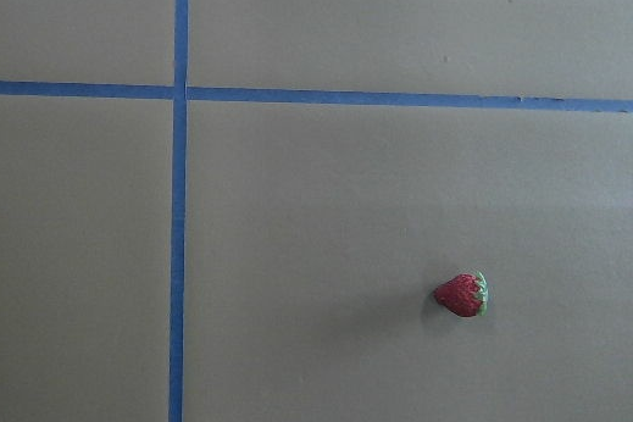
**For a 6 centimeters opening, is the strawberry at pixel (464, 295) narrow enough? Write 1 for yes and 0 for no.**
1

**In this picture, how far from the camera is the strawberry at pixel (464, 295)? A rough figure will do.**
41 centimeters

